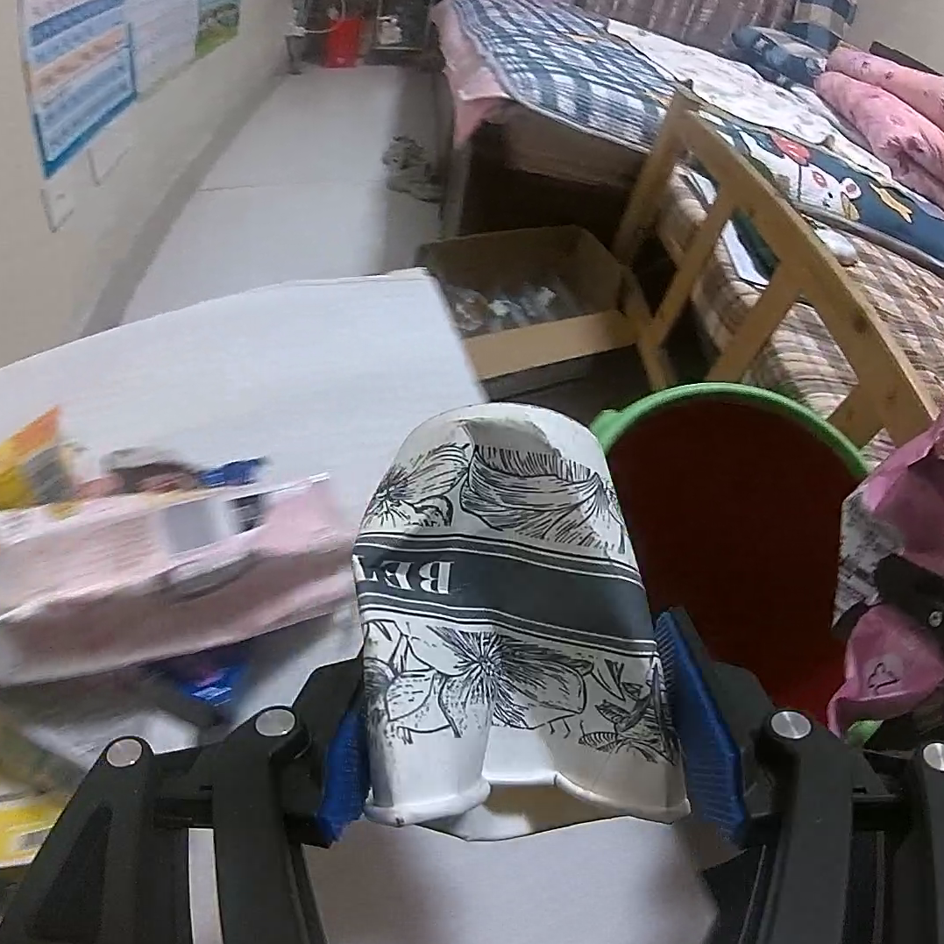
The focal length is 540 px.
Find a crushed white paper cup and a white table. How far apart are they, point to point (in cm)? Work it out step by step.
Crushed white paper cup: pixel (508, 590), depth ≈ 9.8 cm
White table: pixel (254, 371), depth ≈ 30.3 cm
Difference across the image ≈ 19.5 cm
Depth difference = 30.3 - 9.8 = 20.5 cm
Straight-line distance = √(difference across the image² + depth difference²) = √(19.5² + 20.5²) = 28.3 cm
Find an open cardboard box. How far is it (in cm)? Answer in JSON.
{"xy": [535, 301], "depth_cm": 86.6}
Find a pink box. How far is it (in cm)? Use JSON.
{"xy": [123, 555], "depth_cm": 15.5}
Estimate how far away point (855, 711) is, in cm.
16.9
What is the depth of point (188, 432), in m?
0.270
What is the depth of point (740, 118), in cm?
86.4
